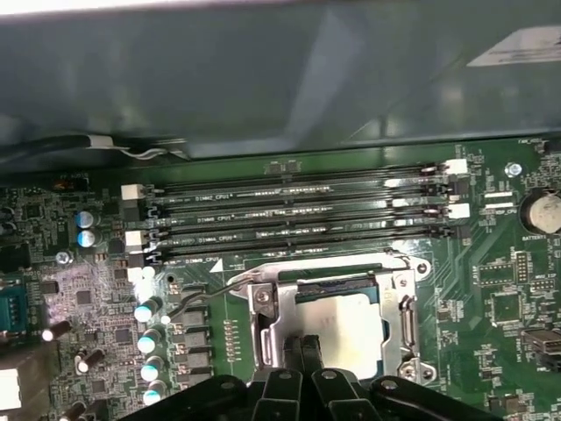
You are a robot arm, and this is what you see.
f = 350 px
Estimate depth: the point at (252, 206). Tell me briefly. Maybe 17.1 centimeters.
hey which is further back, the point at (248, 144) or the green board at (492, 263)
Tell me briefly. Looks like the green board at (492, 263).
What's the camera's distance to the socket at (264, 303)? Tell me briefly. Depth: 17.0 centimeters.
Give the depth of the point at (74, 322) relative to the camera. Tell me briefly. The depth is 17.0 centimeters.
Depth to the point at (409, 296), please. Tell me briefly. Its depth is about 17.4 centimeters.
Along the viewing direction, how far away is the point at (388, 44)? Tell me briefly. Its depth is about 6.2 centimeters.
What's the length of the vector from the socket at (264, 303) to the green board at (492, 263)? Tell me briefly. Close to 12.1 centimeters.
